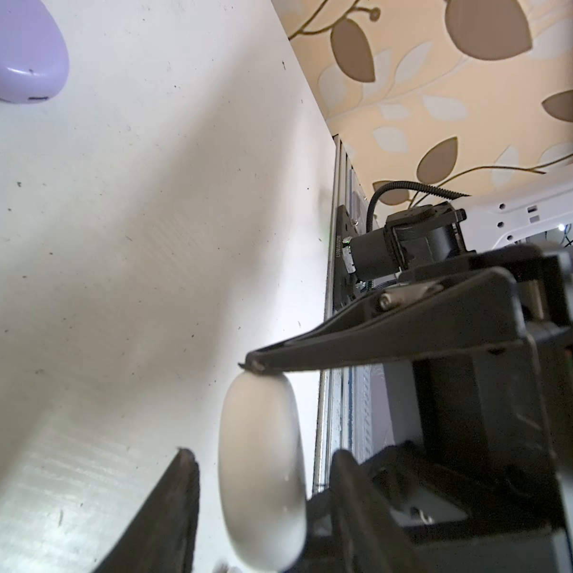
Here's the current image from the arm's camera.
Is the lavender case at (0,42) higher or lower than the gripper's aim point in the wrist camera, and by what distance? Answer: 0.110 m up
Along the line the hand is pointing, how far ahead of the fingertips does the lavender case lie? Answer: 0.082 m
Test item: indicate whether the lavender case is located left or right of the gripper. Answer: left
